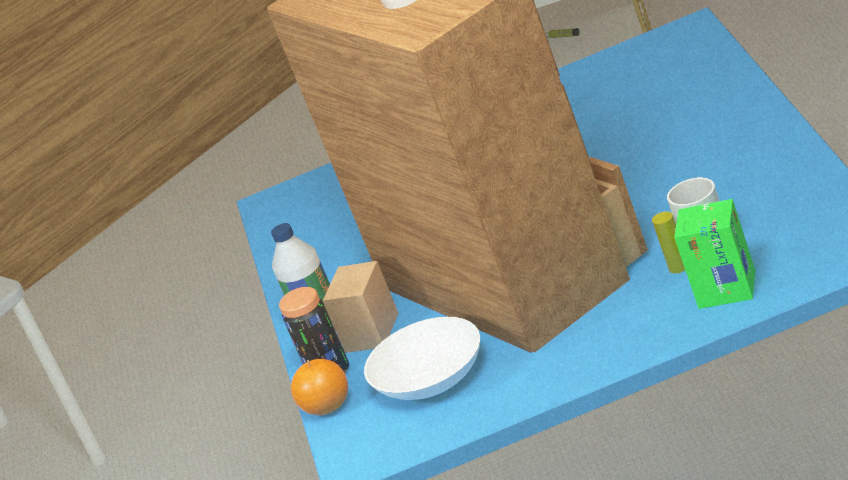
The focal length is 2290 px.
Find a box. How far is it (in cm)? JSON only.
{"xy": [360, 306], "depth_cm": 321.5}
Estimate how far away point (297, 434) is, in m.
4.72
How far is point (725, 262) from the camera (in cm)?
301.5
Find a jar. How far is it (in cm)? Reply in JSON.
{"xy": [311, 327], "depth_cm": 316.5}
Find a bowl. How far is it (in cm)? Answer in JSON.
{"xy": [423, 358], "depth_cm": 317.9}
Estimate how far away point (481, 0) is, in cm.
294.1
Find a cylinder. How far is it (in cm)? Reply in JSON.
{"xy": [668, 241], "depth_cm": 312.7}
